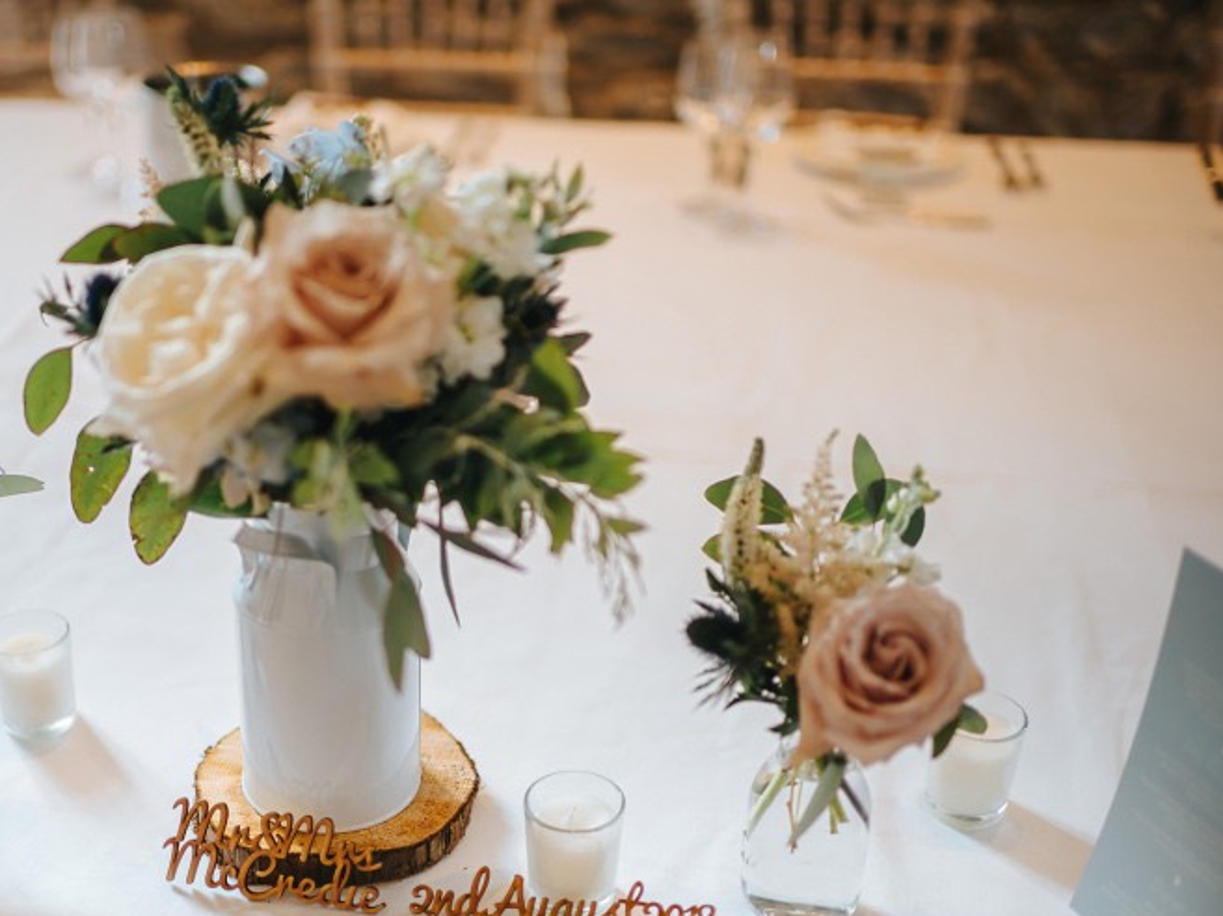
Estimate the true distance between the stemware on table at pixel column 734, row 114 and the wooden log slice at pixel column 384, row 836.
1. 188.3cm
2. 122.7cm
2
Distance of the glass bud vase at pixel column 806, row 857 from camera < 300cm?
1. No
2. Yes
2
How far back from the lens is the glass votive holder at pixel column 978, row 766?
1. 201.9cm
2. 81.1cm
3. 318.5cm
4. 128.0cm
4
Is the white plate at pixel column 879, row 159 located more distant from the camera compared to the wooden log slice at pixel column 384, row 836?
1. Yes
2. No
1
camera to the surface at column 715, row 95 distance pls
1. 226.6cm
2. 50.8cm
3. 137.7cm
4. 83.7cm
1
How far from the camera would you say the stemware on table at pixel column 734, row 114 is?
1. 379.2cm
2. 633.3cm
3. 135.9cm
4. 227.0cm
4
